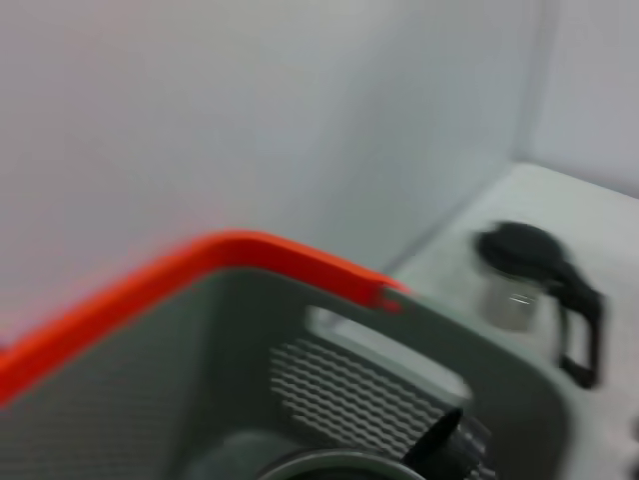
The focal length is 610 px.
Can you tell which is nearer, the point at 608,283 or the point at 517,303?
the point at 517,303

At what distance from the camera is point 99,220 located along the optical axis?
33.9 cm

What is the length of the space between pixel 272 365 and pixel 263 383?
0.070ft

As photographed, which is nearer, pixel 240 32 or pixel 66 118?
pixel 66 118

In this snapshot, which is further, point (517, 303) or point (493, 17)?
point (493, 17)

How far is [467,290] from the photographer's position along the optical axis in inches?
26.62

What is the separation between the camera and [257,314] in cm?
43.2

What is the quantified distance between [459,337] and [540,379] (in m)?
0.05

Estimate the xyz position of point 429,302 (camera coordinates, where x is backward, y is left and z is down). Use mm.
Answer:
(-362, -69, 35)

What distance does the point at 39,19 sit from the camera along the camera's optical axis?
270 millimetres

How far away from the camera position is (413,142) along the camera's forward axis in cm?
63.1

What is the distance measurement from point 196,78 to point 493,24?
1.467 ft

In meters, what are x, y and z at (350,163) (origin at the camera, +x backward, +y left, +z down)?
(-0.540, -0.033, -0.072)

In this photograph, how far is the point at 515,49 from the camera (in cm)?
77.1

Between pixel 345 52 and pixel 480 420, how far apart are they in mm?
282

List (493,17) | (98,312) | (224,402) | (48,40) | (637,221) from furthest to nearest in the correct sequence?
(637,221), (493,17), (224,402), (98,312), (48,40)

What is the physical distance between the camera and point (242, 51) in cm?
37.7

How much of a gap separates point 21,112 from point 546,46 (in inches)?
29.21

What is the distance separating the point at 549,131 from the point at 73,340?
76.2 cm

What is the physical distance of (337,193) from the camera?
21.35 inches

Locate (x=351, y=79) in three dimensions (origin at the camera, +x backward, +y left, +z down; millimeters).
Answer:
(-489, -31, -132)

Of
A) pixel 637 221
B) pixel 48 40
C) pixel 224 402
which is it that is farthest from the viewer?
pixel 637 221

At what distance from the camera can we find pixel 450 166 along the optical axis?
0.74m
